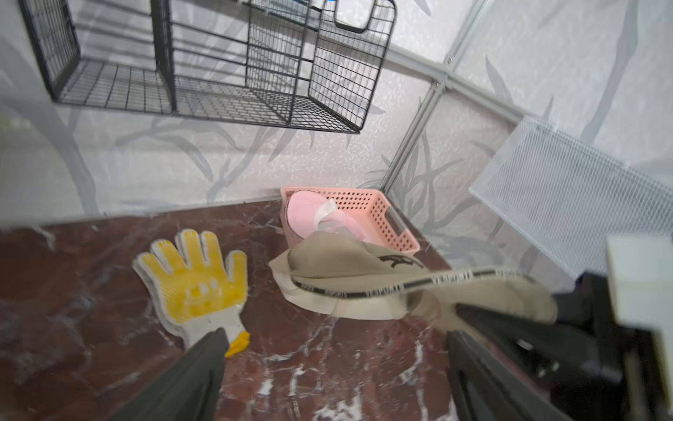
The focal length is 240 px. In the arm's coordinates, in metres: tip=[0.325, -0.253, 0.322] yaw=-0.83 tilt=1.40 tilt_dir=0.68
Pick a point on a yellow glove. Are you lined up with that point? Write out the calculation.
Yellow glove: pixel (197, 280)
Where the gripper would land if lowered vertically: below the picture
Offset right in the picture ~ -0.140 m
Offset up in the picture ~ 0.203 m
Picture right, in the arm's axes = (cos(yaw), sin(yaw)) = (cos(-0.83), sin(-0.83)) = (0.675, -0.738)
Picture up, in the arm's axes = (-sin(yaw), cos(yaw)) = (0.738, 0.675)
Move = offset right * picture right + offset up * picture up = -0.140 * (0.675, -0.738) + 0.203 * (0.738, 0.675) = (0.055, 0.240) m
Target = tip + move = (0.325, -0.253) + (0.055, 0.240) = (0.380, -0.013) m
Length of the move = sqrt(0.055**2 + 0.240**2) = 0.246 m
Lined up (within 0.02 m)? 0.246 >= 0.02, so no
